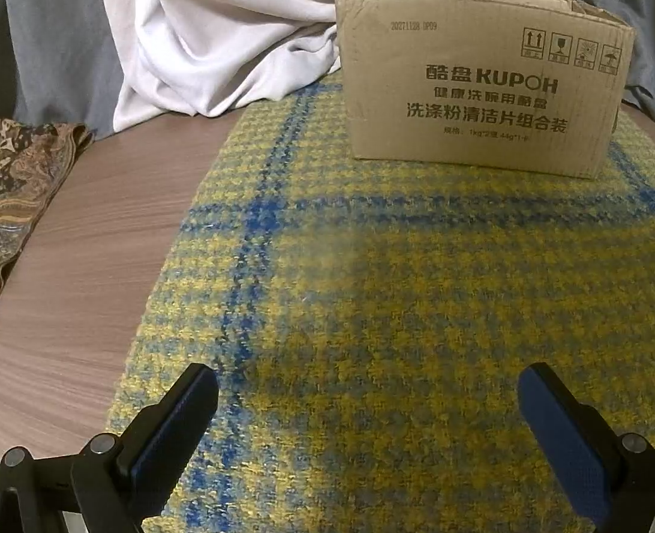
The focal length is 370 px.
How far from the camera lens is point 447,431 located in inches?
6.42

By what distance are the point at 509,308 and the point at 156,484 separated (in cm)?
20.3

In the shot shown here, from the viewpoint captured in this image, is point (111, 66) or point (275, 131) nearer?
point (275, 131)

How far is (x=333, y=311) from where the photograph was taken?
22.3 centimetres

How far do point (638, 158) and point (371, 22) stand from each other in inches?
12.55

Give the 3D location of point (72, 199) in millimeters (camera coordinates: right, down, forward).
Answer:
(-349, -87, 408)

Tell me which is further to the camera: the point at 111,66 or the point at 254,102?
the point at 111,66

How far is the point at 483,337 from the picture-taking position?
194 mm

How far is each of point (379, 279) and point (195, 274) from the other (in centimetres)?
13.5

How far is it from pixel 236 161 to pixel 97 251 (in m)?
0.170

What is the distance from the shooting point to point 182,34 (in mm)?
388

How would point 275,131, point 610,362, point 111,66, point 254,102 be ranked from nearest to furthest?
point 610,362, point 275,131, point 254,102, point 111,66

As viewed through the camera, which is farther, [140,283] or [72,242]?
[72,242]

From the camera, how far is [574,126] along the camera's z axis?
0.235 meters

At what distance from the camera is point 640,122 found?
346 millimetres

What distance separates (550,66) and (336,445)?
0.288m

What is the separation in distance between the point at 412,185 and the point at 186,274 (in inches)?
7.56

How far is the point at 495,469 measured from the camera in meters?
0.145

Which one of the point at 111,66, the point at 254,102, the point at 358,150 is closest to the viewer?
the point at 358,150

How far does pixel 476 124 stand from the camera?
266mm

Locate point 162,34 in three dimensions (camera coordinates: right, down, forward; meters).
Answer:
(-0.222, -0.293, 0.373)

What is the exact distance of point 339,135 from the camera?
1.200ft

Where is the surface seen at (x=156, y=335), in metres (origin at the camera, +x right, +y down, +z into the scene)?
(-0.118, 0.047, 0.232)
